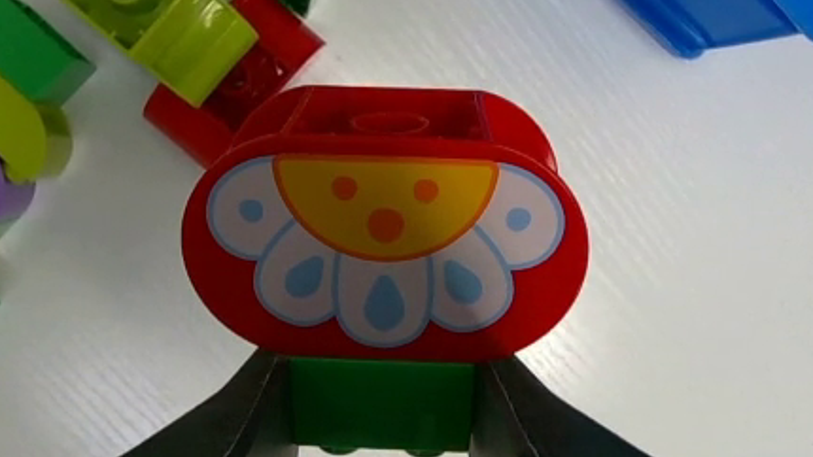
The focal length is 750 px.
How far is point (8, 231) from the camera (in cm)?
26.5
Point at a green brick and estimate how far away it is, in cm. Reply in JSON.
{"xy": [352, 405], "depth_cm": 12.8}
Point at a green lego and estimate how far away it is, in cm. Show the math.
Position in the image: (2, 31)
Opposite edges: (1, 74), (48, 22)
Size in pixels = sqrt((48 - 1)^2 + (74 - 22)^2) = 70 px
Real size ≈ 2.2 cm
Distance from the camera = focal length * real size / size in pixels = 750 * 2.2 / 70 = 23.6 cm
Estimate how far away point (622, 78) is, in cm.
29.3
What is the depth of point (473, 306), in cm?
11.8
